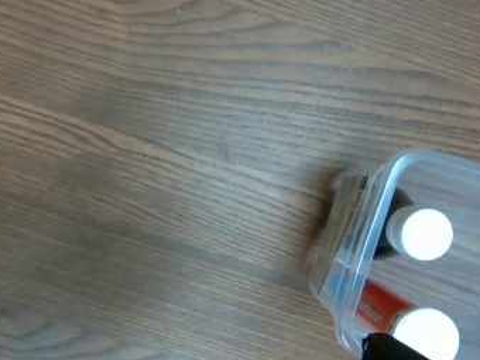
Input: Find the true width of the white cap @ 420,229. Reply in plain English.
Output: About 35 mm across.
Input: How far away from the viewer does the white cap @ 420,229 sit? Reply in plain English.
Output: Close to 257 mm.
